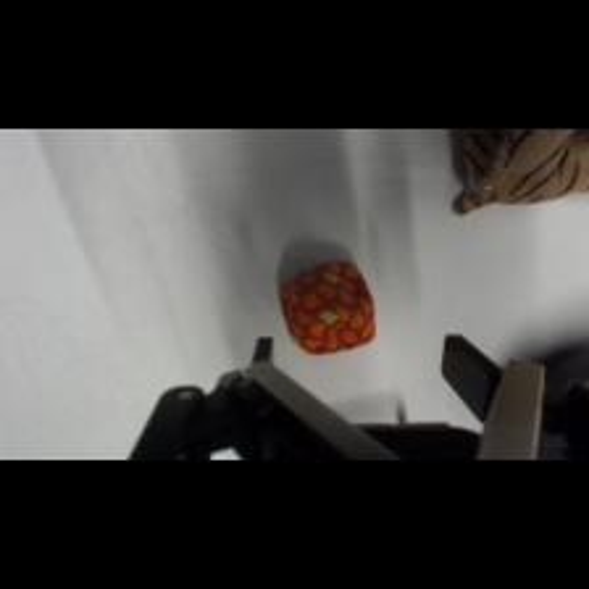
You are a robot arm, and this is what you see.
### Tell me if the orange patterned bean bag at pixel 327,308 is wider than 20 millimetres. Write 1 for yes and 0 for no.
1

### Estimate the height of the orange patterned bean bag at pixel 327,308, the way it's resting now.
About 54 millimetres

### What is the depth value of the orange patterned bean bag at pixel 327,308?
About 196 millimetres

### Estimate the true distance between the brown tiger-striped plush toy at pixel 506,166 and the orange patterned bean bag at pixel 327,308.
About 128 millimetres

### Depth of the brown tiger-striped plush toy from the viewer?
About 177 millimetres

